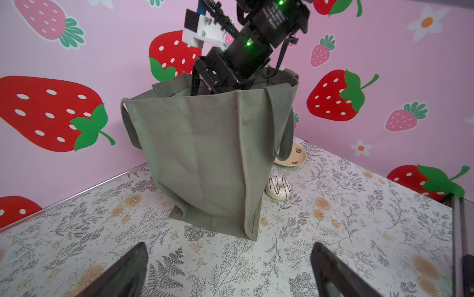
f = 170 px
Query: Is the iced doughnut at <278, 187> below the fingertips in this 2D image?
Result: no
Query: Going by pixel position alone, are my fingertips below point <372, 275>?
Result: no
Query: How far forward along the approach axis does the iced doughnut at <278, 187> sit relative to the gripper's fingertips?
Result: 29.5 cm
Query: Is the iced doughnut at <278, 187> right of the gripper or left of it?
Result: right
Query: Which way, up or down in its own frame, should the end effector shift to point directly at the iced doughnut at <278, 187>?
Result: down
